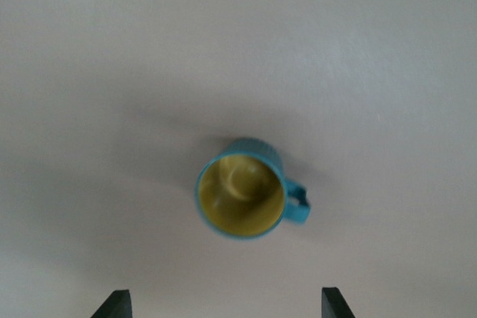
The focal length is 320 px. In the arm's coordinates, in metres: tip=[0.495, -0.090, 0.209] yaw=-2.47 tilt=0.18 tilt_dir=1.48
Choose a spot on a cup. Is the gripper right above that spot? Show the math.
Cup: pixel (242, 198)
Spot straight below the gripper: (258, 186)
Error right in the picture ~ -0.019 m
Error up in the picture ~ -0.013 m
Picture right, in the arm's axes = (cos(yaw), sin(yaw)) = (cos(-2.47), sin(-2.47)) = (-0.783, -0.622)
Picture up, in the arm's axes = (-sin(yaw), cos(yaw)) = (0.622, -0.783)
Move = error right * picture right + error up * picture up = -0.019 * (-0.783, -0.622) + (-0.013) * (0.622, -0.783) = (0.007, 0.022) m
Target = tip + move = (0.495, -0.090) + (0.007, 0.022) = (0.502, -0.068) m
Length of the move = sqrt(0.007**2 + 0.022**2) = 0.023 m
Lined up (within 0.02 m)? 0.023 >= 0.02, so no
